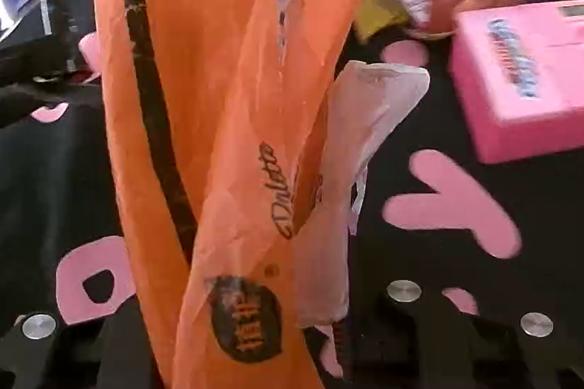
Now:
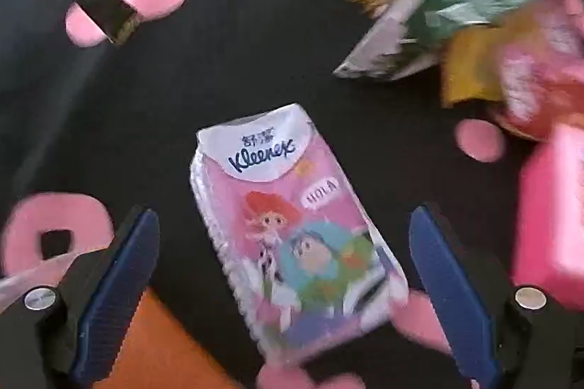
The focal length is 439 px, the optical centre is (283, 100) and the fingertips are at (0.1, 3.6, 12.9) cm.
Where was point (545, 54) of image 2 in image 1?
out of view
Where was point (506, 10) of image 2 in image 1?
out of view
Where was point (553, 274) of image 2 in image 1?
[501, 129]
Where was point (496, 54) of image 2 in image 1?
out of view
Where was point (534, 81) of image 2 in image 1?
out of view
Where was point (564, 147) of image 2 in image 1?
[468, 29]
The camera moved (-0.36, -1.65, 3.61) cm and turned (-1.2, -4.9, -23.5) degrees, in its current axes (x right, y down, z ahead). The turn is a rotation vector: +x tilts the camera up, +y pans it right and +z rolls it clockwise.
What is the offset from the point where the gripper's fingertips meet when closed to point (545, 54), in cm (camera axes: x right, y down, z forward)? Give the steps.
Match in image 1: out of view, so can't triangulate
Depth by eye ≈ 23.2 cm
Right of the camera ≈ 16.0 cm
Down from the camera ≈ -2.8 cm
Offset = (right, down, depth) − fingertips = (16.0, -2.8, 23.2) − (0.1, 3.6, 12.9) = (15.9, -6.4, 10.3) cm
Between the fingers? no
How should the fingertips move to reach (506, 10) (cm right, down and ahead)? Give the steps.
Match in image 1: out of view, so can't triangulate
Depth by eye ≈ 19.7 cm
Right of the camera ≈ 11.2 cm
Down from the camera ≈ -4.5 cm
Offset = (right, down, depth) − fingertips = (11.2, -4.5, 19.7) − (0.1, 3.6, 12.9) = (11.1, -8.1, 6.8) cm
Between the fingers? no
